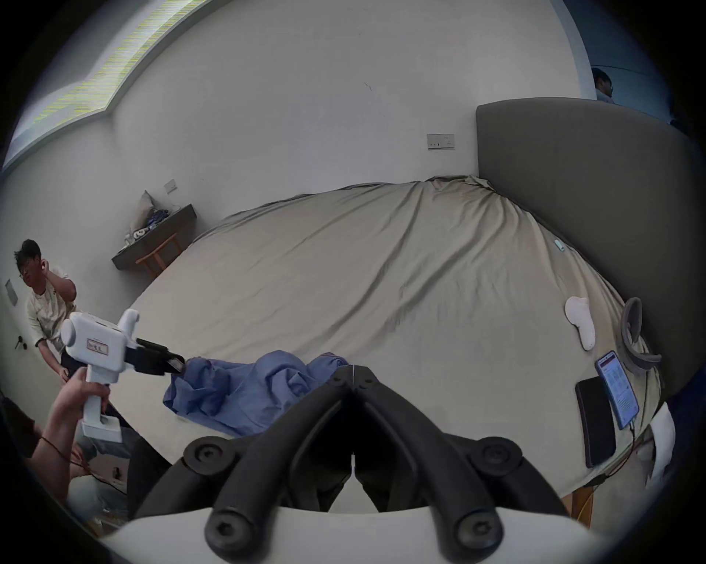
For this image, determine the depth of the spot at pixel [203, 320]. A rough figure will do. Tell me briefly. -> Approximately 0.51 m.
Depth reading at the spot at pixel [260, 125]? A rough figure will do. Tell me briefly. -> Roughly 1.05 m from the viewpoint.
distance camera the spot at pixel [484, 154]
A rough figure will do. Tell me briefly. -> 0.94 m, roughly.
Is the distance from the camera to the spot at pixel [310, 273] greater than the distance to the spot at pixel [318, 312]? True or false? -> true
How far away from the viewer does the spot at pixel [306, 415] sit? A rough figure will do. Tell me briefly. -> 0.07 m from the camera.
